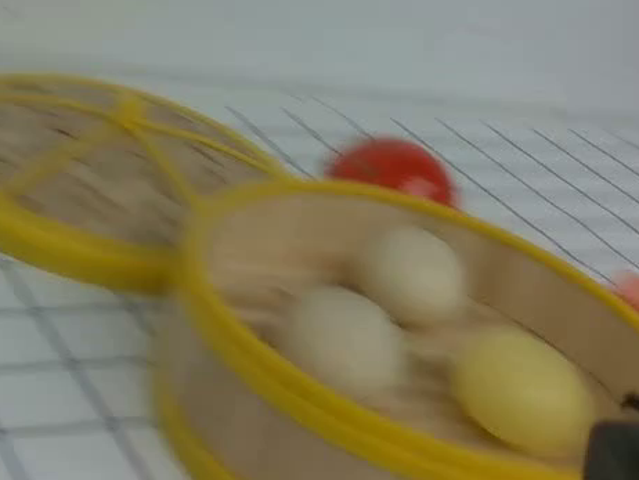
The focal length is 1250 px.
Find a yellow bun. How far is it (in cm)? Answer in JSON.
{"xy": [523, 396], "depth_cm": 48.7}
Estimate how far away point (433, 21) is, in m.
0.95
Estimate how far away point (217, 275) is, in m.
0.53
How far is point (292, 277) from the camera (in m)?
0.57
